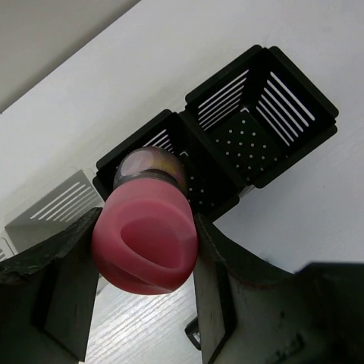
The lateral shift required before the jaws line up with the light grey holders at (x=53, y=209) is eighty-five millimetres left.
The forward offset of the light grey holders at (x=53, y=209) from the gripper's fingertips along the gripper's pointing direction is sixty-three millimetres.
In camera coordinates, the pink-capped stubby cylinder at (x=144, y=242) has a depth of one hundred fourteen millimetres.
